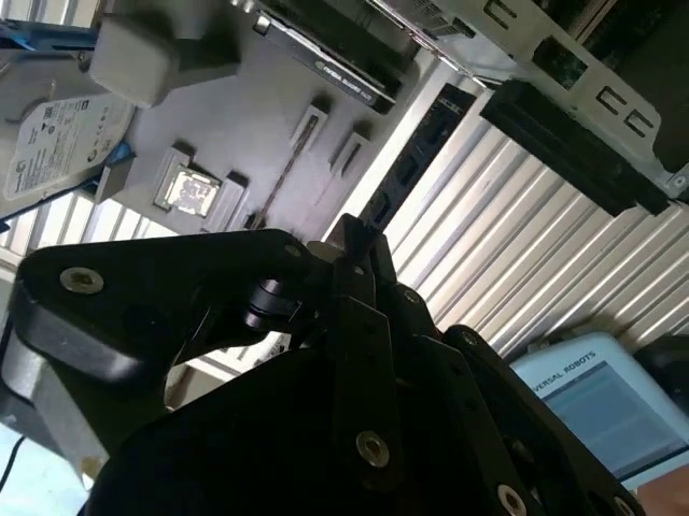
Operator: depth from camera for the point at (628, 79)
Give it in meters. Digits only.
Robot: 0.278
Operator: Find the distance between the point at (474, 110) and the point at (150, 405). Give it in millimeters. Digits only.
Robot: 314
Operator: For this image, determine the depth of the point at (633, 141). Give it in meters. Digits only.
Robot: 0.161
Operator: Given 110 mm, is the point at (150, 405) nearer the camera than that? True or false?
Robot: True.
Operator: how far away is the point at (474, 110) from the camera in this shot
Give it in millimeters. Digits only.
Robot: 320
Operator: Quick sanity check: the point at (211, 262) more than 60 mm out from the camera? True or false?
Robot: True.
